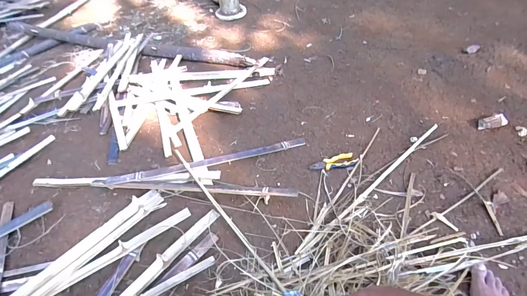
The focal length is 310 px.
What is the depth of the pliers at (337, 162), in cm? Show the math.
Edges: (309, 166), (359, 159)
True span across the view ≈ 16.3 cm
Span in the image = sqrt((359 - 309)^2 + (166 - 159)^2) = 50 px
Depth = focal length * true span / span in the image = 310 * 16.3 / 50 = 101.1 cm
